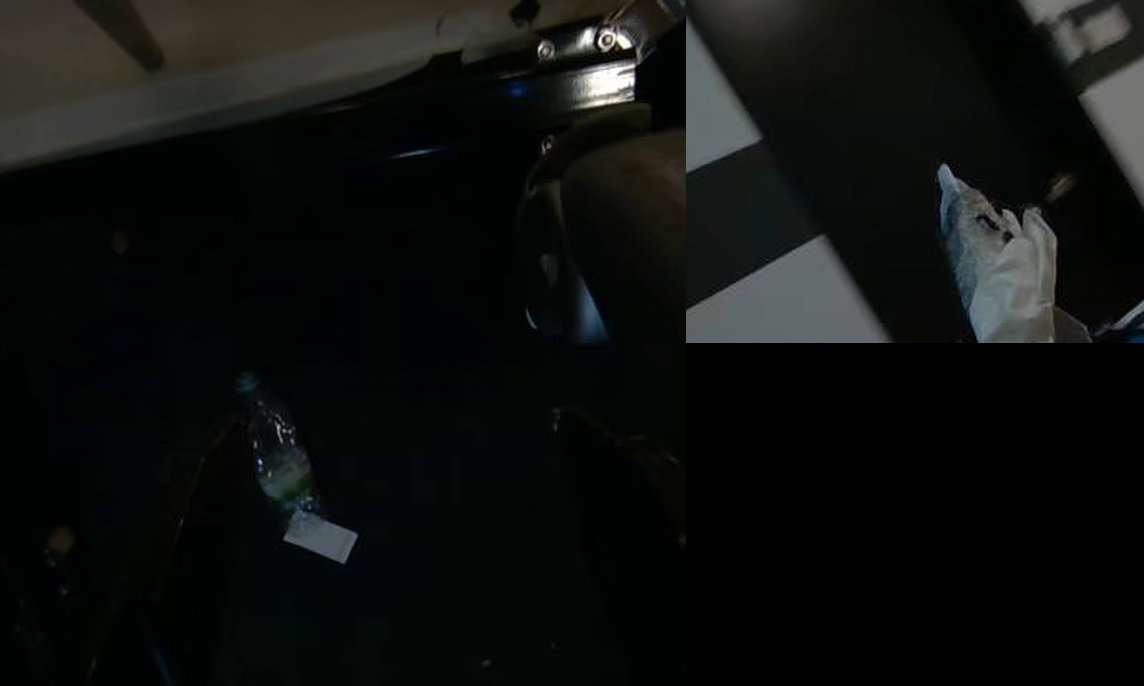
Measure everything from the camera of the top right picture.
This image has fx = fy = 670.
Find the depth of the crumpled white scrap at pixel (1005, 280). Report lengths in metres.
~0.094 metres
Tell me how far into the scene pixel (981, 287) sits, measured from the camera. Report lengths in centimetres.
~9.4 centimetres
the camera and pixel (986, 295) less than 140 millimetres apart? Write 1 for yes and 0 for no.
1
